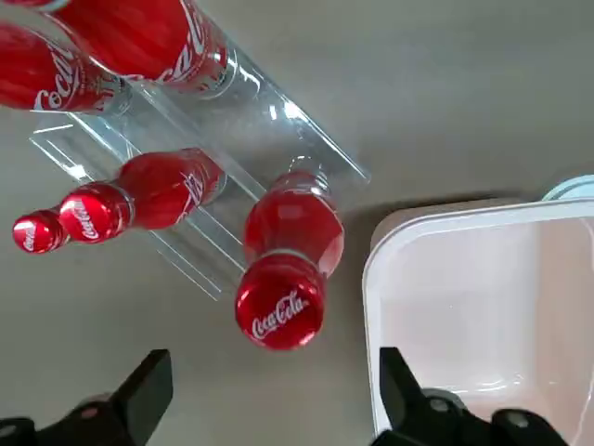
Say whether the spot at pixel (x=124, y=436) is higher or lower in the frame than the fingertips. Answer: lower
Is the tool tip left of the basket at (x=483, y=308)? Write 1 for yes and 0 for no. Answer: 1
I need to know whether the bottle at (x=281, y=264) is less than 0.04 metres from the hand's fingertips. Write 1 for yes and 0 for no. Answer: 0
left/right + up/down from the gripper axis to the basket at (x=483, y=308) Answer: right by 0.242 metres, down by 0.085 metres
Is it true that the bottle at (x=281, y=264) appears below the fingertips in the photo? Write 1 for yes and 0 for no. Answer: 0
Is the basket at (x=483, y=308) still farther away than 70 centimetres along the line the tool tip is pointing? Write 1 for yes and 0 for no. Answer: 0
